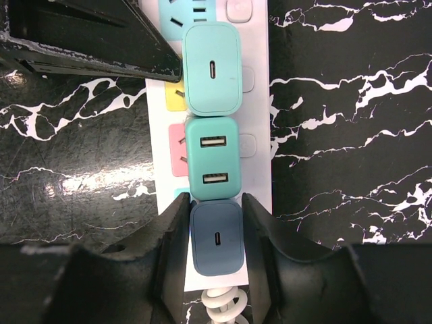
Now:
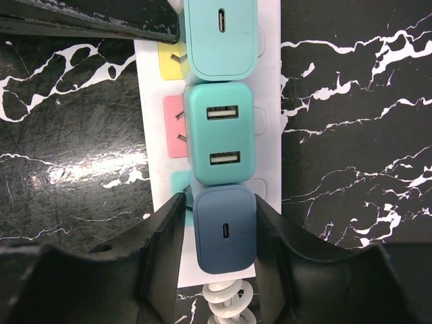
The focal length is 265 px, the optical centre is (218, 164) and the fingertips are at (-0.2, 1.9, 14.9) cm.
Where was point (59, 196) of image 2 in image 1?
[75, 205]
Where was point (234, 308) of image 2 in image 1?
[229, 313]
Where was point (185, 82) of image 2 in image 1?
[186, 113]
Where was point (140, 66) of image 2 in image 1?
[149, 98]
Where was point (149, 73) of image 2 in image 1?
[157, 104]
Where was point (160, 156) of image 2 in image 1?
[165, 174]
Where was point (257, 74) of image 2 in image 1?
[249, 106]
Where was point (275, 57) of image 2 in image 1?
[264, 92]
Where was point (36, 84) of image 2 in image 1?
[63, 110]
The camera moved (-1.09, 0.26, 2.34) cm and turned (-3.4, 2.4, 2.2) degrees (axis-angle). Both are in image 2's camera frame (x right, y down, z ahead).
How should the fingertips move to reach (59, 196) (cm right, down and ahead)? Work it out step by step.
Match in image 1: (75, 205)
Lens distortion: small
Corrected for the turn = (75, 205) rotated by (3.4, -2.4, -2.2) degrees = (63, 196)
Shift in x = 63 - 59 = 4 px, too small to triangulate
Estimated depth ~ 17.3 cm
Right of the camera = (x - centre x) * depth / focal length = (59 - 218) * 17.3 / 265 = -10.4 cm
Down from the camera = (y - centre y) * depth / focal length = (196 - 164) * 17.3 / 265 = 2.1 cm
From the fingertips = (right, down, depth) - fingertips = (-10.4, 2.1, 17.3) - (-0.2, 1.9, 14.9) = (-10.2, 0.2, 2.4) cm
Between the fingers? no
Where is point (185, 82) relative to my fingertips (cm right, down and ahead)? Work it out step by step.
Match in image 1: (186, 113)
Lens distortion: small
Corrected for the turn = (186, 113) rotated by (3.4, -2.4, -2.2) degrees = (172, 98)
Shift in y = 98 - 82 = 16 px
Pixels from centre = 98 - 164 = -66 px
Depth = (focal length * move down - pixels from centre * move ahead) / shift = (265 * 0.26 - (-66) * 2.34) / 16 = (68.9 - (-154.44)) / 16 = 223.34 / 16 = 14.0 cm
Right of the camera = (x - centre x) * depth / focal length = (185 - 218) * 14.0 / 265 = -1.7 cm
Down from the camera = (y - centre y) * depth / focal length = (82 - 164) * 14.0 / 265 = -4.3 cm
From the fingertips = (right, down, depth) - fingertips = (-1.7, -4.3, 14.0) - (-0.2, 1.9, 14.9) = (-1.5, -6.2, -0.9) cm
Between the fingers? no
